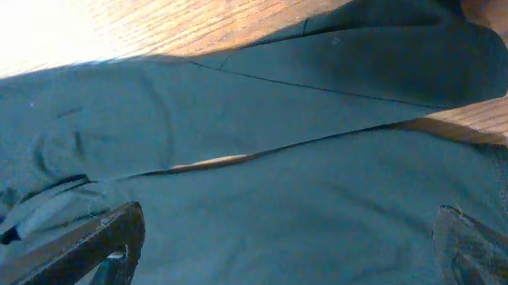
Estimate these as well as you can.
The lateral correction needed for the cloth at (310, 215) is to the right.
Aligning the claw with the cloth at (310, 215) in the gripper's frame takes 0.02 m to the right and 0.08 m down.
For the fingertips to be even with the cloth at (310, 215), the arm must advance 0.09 m.
